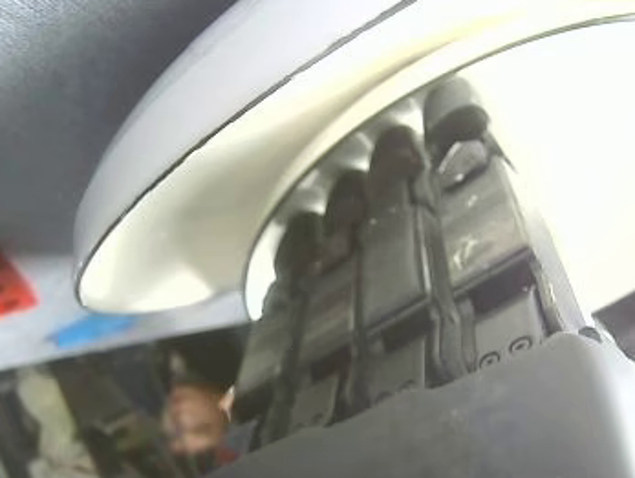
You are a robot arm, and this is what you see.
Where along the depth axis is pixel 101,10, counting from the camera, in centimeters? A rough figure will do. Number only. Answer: 9
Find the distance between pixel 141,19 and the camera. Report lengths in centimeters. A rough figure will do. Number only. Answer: 10
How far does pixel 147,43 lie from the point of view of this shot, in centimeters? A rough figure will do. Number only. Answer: 11
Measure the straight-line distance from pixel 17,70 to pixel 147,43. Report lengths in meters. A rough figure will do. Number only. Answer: 0.02
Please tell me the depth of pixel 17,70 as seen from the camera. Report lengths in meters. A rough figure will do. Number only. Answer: 0.10
